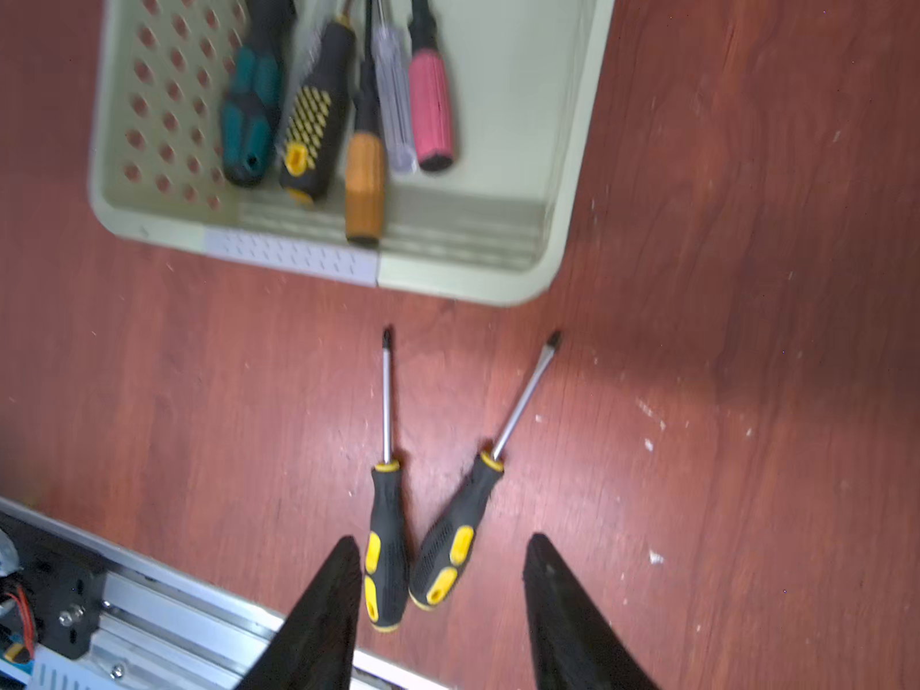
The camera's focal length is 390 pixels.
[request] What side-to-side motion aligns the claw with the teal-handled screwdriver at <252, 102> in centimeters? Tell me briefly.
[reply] Maybe 11.6 centimetres left.
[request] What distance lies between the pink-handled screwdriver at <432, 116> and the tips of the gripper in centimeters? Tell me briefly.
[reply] It measures 19.5 centimetres.
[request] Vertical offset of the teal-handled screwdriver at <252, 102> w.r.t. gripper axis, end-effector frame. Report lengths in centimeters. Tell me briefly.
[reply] The teal-handled screwdriver at <252, 102> is 10.3 centimetres up.
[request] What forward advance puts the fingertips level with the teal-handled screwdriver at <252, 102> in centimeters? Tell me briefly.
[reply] 19.1 centimetres along the approach axis.
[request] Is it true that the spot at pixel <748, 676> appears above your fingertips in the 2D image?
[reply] No.
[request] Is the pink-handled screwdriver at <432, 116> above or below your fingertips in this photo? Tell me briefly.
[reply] The pink-handled screwdriver at <432, 116> appears above the fingertips in the photo.
